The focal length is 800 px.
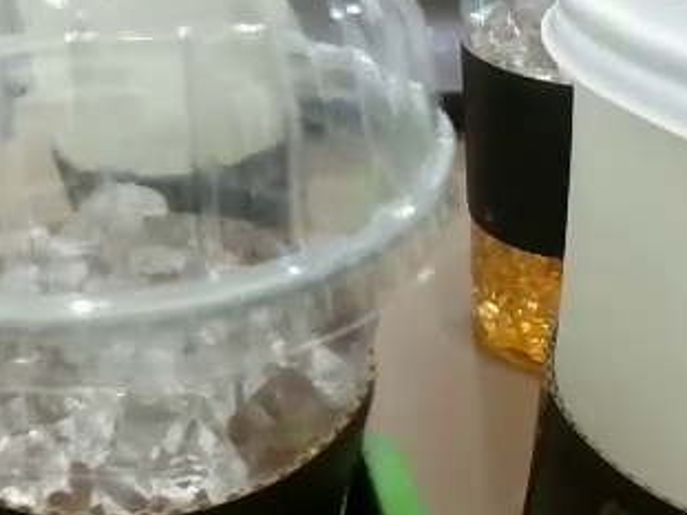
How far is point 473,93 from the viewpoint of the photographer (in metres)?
0.240

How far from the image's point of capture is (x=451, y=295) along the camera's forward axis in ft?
1.051

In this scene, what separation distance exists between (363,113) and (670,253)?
0.155 ft

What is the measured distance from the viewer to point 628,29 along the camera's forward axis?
9.2cm

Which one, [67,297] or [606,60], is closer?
[67,297]

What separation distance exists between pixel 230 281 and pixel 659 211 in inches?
2.27

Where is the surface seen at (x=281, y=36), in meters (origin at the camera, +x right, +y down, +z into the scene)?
(-0.006, -0.022, 0.077)

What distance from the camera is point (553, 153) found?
0.226 m

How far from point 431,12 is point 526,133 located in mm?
445

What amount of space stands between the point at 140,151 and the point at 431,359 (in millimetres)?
224

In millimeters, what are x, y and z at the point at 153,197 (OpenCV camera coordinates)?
(-18, -6, 74)

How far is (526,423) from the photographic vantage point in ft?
0.850

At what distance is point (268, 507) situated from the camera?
9.5 centimetres

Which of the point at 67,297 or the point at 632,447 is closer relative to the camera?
the point at 67,297

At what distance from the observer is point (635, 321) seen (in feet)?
0.366

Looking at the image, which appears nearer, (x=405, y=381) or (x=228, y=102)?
(x=228, y=102)

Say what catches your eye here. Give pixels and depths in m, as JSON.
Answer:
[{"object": "dome-lidded iced cup", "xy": [122, 224], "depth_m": 0.073}]

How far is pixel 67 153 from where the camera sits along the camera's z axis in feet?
0.235
